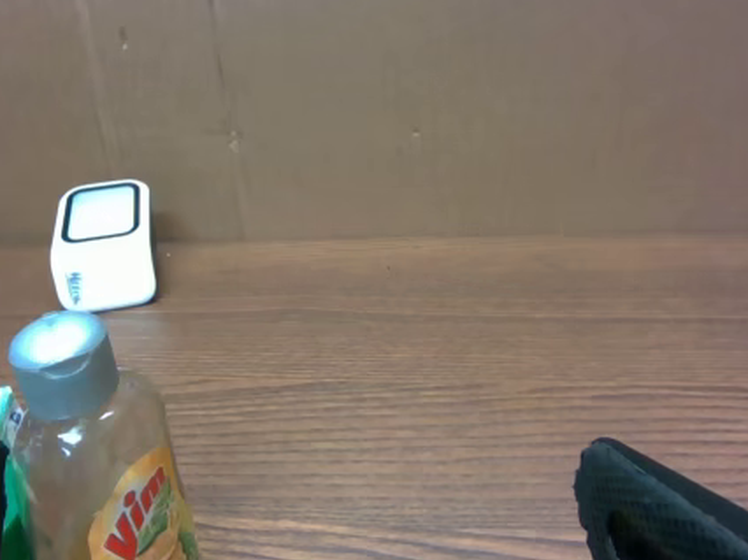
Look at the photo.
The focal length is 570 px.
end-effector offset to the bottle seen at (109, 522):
left by 0.068 meters, down by 0.094 meters and forward by 0.068 meters
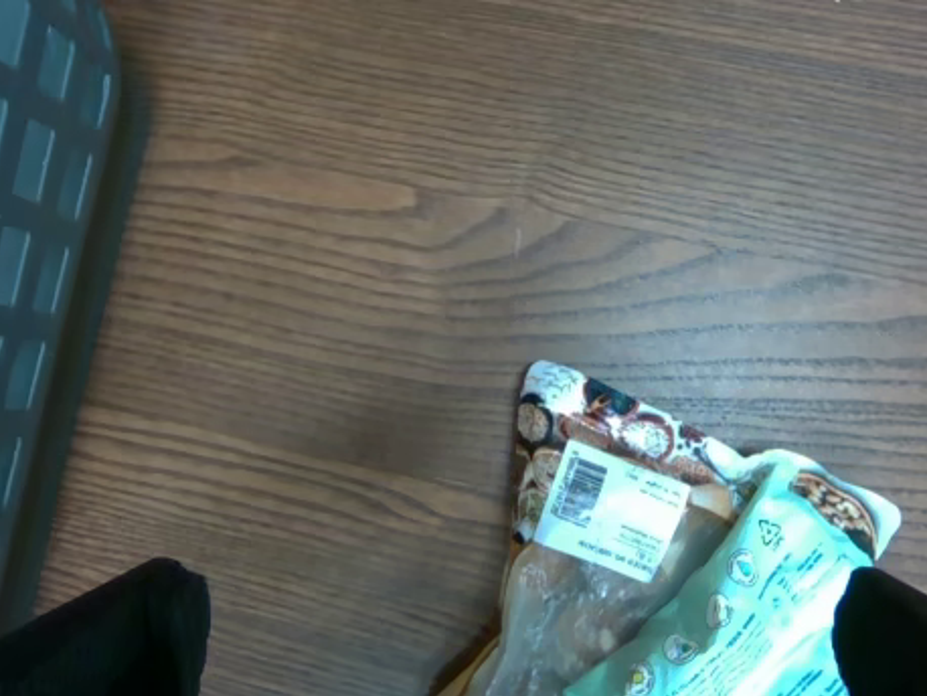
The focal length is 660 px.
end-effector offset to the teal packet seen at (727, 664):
right by 0.073 meters, down by 0.116 meters and forward by 0.084 meters
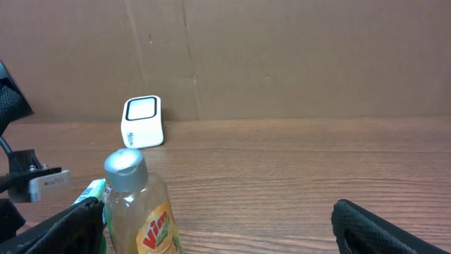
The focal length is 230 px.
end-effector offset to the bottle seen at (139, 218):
left by 0.070 meters, down by 0.078 meters and forward by 0.069 meters
